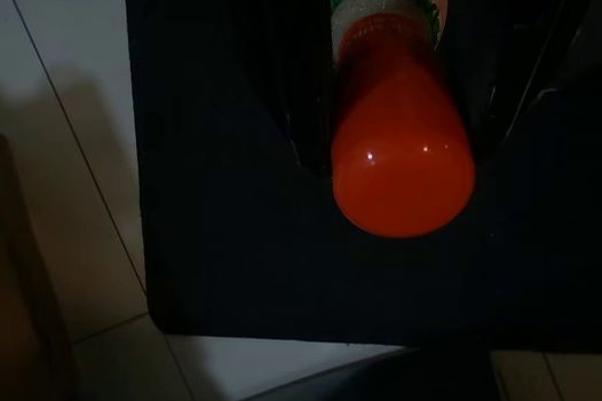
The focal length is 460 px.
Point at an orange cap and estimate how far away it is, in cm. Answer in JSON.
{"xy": [401, 152], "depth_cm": 7.1}
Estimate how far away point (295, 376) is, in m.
0.754
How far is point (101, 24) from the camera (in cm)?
70.9
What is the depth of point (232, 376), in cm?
78.1
